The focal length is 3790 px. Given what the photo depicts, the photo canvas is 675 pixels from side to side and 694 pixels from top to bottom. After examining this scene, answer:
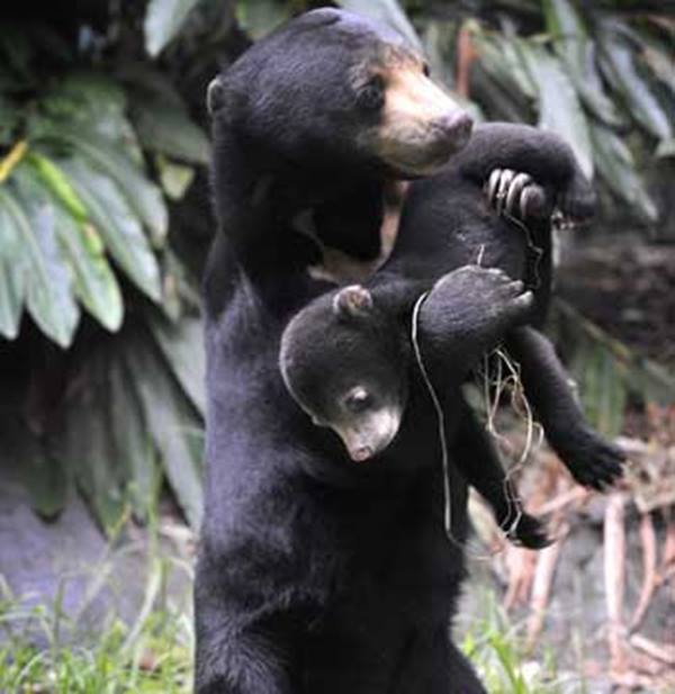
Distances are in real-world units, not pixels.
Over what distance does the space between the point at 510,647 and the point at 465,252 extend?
2.81 metres

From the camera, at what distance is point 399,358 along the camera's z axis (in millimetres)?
6398

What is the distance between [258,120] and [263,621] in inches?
36.5

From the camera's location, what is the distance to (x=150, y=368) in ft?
39.0

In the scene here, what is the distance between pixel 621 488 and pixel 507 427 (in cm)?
69

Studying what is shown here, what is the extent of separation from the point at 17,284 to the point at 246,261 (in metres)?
3.98

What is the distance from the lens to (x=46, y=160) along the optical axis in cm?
1130

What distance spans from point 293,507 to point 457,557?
0.39 m

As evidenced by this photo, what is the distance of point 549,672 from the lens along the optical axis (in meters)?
9.07

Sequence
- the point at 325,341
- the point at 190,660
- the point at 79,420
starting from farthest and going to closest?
the point at 79,420 → the point at 190,660 → the point at 325,341

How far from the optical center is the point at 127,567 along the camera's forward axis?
36.1ft

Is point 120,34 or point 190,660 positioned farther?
point 120,34

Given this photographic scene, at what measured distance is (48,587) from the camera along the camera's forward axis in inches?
416

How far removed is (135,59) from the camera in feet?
41.8

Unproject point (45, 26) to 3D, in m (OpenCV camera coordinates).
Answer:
(-0.97, -1.06, 12.55)

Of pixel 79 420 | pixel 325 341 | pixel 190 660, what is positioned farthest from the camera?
pixel 79 420

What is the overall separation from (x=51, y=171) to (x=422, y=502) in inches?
179

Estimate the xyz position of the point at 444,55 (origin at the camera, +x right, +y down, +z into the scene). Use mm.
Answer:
(346, -937, 12195)

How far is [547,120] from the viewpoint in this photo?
37.8ft

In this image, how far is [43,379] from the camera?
1190 centimetres

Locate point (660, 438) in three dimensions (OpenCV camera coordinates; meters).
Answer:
(1.09, 0.31, 12.73)

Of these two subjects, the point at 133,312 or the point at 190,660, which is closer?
the point at 190,660
